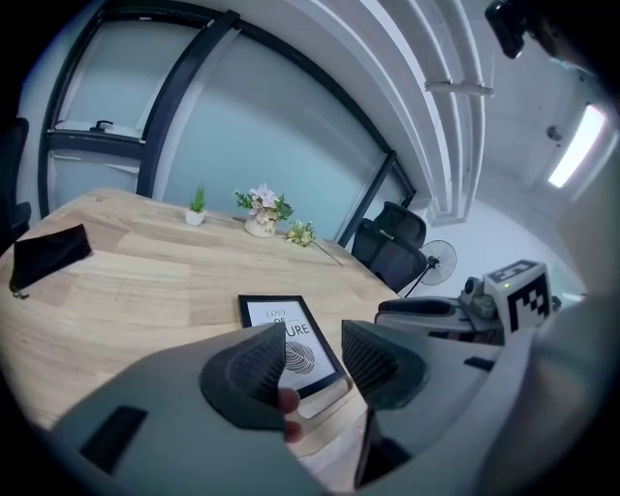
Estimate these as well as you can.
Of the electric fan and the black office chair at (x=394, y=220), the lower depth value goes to the black office chair.
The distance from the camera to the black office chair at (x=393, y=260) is 29.6 inches.
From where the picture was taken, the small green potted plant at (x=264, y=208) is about 18.9 inches away.
